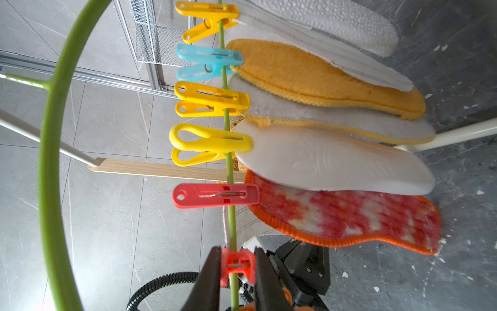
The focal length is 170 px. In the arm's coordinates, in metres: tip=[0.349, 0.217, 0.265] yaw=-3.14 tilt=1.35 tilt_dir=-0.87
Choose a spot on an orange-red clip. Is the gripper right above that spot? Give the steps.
Orange-red clip: at (238, 265)
Spot straight below the gripper: (488, 248)
Gap right in the image ≈ -0.005 m
Gap up in the image ≈ -0.005 m
Image right, in the arm's axes = (cos(yaw), sin(yaw)) = (cos(-3.14), sin(-3.14)) = (-1.000, -0.002)
Image up, in the arm's axes = (-sin(yaw), cos(yaw)) = (0.002, -1.000)
Move = gap right × image right + gap up × image up = -0.005 × (-1.000, -0.002) + (-0.005) × (0.002, -1.000) = (0.005, 0.005) m
New position = tip + move = (0.349, 0.217) + (0.005, 0.005) = (0.354, 0.222) m
Distance to move = √(0.005² + 0.005²) = 0.007 m
Lined up (within 0.02 m)? 0.007 < 0.02, so yes
